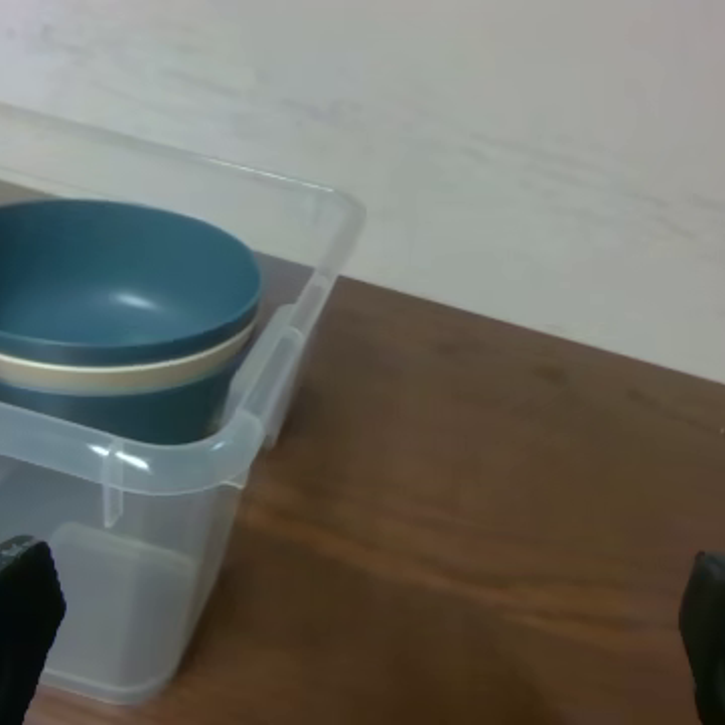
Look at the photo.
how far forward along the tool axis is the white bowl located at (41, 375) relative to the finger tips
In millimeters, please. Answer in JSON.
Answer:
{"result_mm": 157}
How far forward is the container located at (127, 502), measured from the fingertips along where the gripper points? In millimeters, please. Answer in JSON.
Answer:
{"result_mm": 68}
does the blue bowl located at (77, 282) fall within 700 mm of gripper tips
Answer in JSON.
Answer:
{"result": true}
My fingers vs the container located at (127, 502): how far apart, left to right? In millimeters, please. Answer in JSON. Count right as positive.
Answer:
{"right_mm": -61}
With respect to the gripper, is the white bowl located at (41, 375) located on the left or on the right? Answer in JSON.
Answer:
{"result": "left"}
